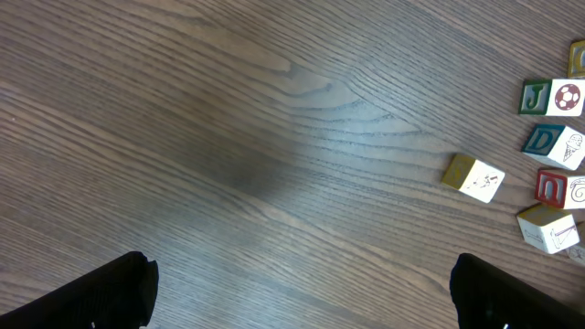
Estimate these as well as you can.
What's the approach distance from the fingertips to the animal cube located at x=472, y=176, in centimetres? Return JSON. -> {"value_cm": 15.0}
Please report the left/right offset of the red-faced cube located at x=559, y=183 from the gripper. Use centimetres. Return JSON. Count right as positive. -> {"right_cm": 24.0}
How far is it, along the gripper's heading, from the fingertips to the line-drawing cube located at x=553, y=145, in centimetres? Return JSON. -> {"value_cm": 16.3}
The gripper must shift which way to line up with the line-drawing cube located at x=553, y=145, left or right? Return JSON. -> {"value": "right"}
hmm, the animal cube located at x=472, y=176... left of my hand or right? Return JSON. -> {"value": "right"}
